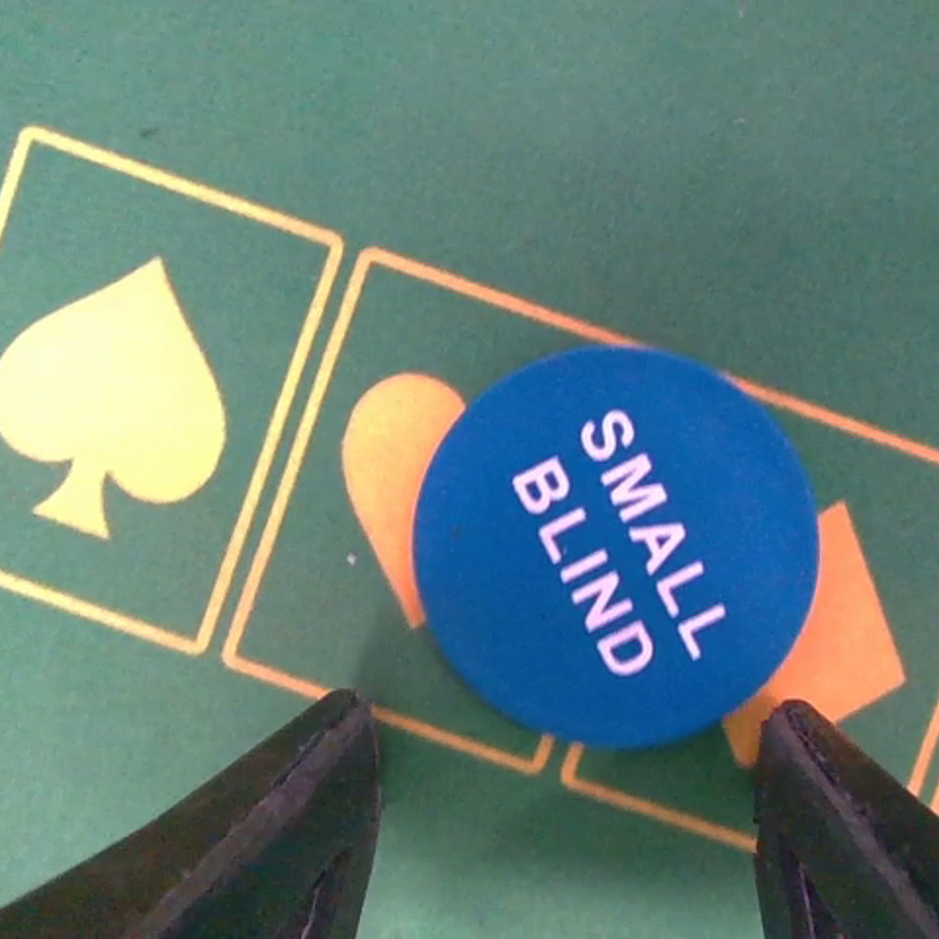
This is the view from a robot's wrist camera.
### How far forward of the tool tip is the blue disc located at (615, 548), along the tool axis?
0.3 inches.

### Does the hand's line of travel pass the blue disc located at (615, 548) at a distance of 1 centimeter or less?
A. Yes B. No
B.

